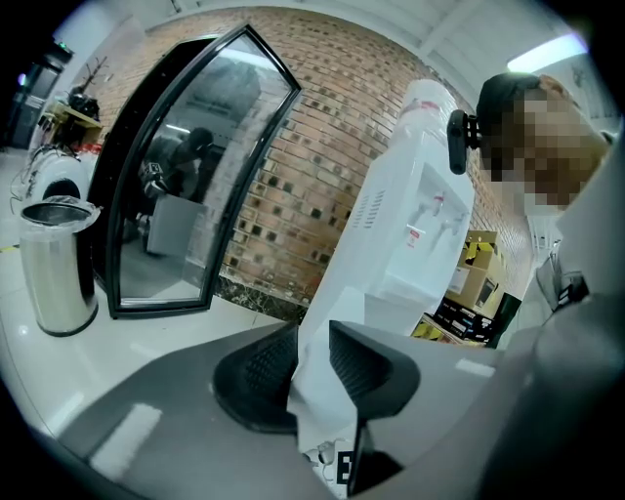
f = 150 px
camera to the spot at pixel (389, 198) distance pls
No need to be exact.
Approximately 34 centimetres.

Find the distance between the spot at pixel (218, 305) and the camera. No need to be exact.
Close to 60 centimetres.

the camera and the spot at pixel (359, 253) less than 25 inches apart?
Yes.

